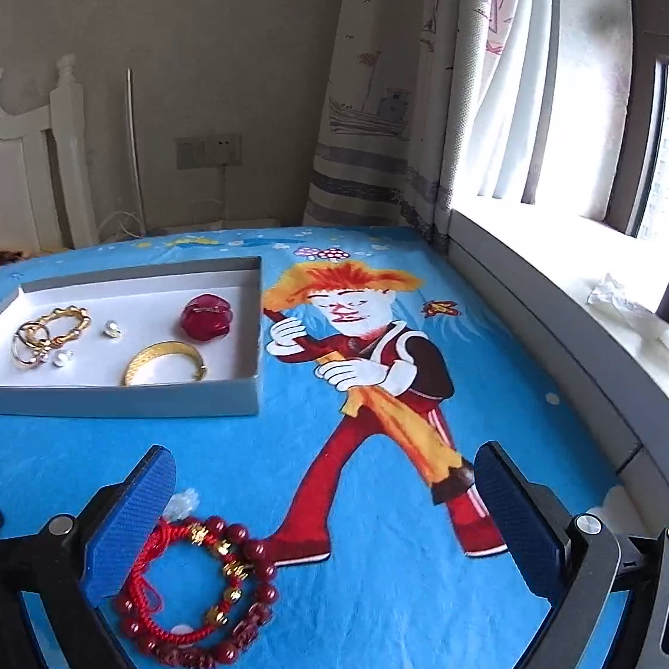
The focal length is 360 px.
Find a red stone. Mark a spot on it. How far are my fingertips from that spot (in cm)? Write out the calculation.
Where the fingertips would meet: at (328, 448), depth ≈ 12.9 cm
Red stone: at (206, 316), depth ≈ 26.7 cm
Forward = object depth − fingertip depth = 26.7 − 12.9 = 13.8 cm
Right of the fingertips ≈ -9.2 cm
Down from the fingertips ≈ -6.1 cm
Distance = √(forward² + right² + down²) = √(13.8² + (-9.2)² + (-6.1)²) = 17.7 cm
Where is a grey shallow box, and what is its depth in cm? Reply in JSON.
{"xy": [147, 297], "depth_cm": 32.6}
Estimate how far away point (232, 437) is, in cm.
21.0
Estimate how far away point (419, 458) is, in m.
0.20
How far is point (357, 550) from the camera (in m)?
0.16
